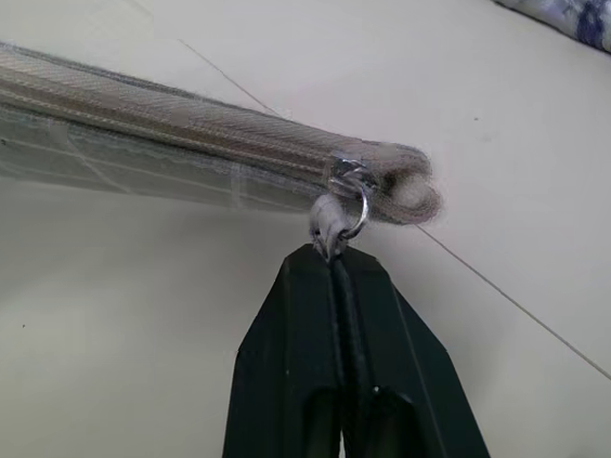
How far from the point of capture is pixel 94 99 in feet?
0.29

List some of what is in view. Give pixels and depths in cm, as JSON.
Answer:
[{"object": "zipper slider", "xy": [349, 177], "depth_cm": 8.9}]

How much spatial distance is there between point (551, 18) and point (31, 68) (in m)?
0.47

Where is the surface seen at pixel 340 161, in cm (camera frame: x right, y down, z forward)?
(0.7, -1.4, 8.9)

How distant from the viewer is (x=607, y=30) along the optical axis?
389mm

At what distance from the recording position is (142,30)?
336mm

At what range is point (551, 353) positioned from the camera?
0.19 m

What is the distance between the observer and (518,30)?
421mm

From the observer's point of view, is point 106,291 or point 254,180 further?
point 106,291

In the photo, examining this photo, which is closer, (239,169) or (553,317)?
(239,169)

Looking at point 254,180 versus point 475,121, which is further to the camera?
point 475,121

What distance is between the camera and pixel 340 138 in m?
0.09

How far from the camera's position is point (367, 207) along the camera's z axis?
91 millimetres

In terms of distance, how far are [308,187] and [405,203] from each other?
2.5 cm

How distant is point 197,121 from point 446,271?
165 mm

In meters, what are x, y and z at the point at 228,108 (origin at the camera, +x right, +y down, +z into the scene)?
(-0.016, -0.025, 0.089)

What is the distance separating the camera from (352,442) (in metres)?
0.06

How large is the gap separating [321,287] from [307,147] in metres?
0.03
